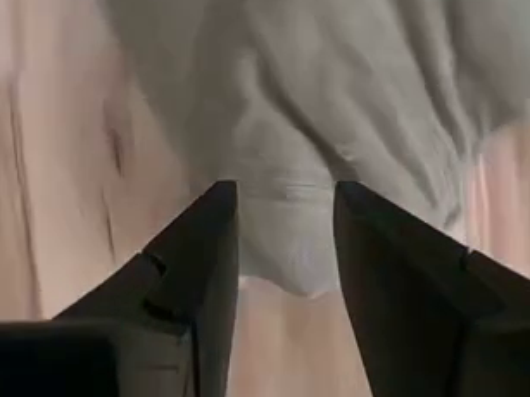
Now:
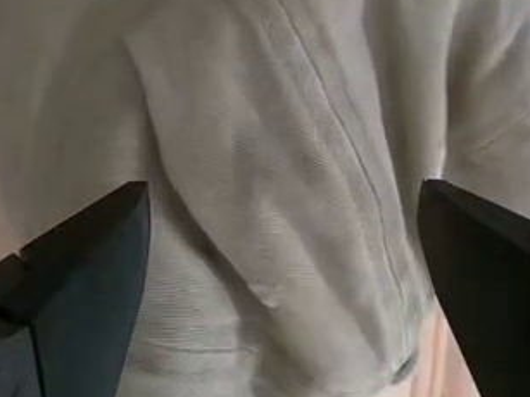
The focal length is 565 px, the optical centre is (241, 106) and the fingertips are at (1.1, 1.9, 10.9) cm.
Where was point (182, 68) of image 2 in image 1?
[276, 16]
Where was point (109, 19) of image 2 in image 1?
out of view
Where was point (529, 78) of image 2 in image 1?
[499, 3]
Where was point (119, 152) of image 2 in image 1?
[243, 76]
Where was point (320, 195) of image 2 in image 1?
[370, 85]
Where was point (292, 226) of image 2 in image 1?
[357, 106]
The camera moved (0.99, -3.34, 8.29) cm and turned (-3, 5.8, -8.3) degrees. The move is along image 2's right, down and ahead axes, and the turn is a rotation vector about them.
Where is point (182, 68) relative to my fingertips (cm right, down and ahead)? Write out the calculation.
Match in image 1: (276, 16)
Lens distortion: small
Corrected for the turn = (276, 16) rotated by (3, -5.8, 8.3) degrees = (234, -12)
Parallax in y = -12 - 68 = -80 px
Pixels from centre = -12 - 106 = -118 px
Depth = (focal length · move down - pixels from centre · move ahead) / parallax = (565 · (-3.34) - (-118) · 8.29) / (-80) = (-1887.1 - (-978.22)) / (-80) = -908.88 / (-80) = 11.4 cm
Right of the camera = (x - centre x) · depth / focal length = (182 - 241) · 11.4 / 565 = -1.2 cm
Down from the camera = (y - centre y) · depth / focal length = (68 - 106) · 11.4 / 565 = -0.8 cm
Offset = (right, down, depth) - fingertips = (-1.2, -0.8, 11.4) - (1.1, 1.9, 10.9) = (-2.3, -2.7, 0.5) cm
Is that point where the fingertips would close? no
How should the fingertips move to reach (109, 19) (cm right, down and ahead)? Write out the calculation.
Match in image 1: out of view, so can't triangulate
Depth ≈ 13.8 cm
Right of the camera = (x - centre x) · depth / focal length = (109 - 241) · 13.8 / 565 = -3.2 cm
Down from the camera = (y - centre y) · depth / focal length = (19 - 106) · 13.8 / 565 = -2.1 cm
Offset = (right, down, depth) - fingertips = (-3.2, -2.1, 13.8) - (1.1, 1.9, 10.9) = (-4.3, -4.0, 2.9) cm
Is that point where the fingertips would close? no
